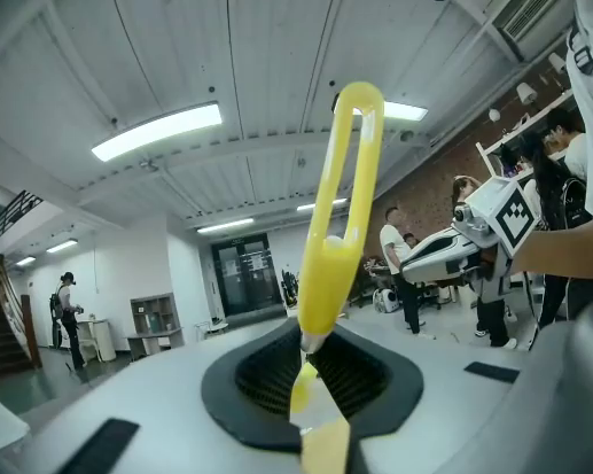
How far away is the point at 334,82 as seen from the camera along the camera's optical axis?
136.5cm

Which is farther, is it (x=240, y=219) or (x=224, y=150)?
(x=240, y=219)

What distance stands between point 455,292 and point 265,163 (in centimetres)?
356.9

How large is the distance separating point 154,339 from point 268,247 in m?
3.403

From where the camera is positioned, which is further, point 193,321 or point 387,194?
point 387,194

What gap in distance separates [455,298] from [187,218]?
526.3cm

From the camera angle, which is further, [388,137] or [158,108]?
[388,137]

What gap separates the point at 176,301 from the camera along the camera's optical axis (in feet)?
8.290

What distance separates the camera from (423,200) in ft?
9.726

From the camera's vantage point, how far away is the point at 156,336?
2.005 metres

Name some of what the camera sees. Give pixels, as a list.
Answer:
- brush (341,219)

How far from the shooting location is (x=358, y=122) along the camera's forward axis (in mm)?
2039

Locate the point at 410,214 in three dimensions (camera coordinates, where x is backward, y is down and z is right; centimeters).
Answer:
(-339.8, -50.5, 251.3)

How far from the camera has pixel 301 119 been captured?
5.986ft

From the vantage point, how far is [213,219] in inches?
141.50

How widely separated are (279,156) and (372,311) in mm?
3313

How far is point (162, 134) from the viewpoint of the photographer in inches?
41.09

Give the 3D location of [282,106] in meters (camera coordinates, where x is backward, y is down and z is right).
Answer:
(-1.573, -1.388, -0.153)
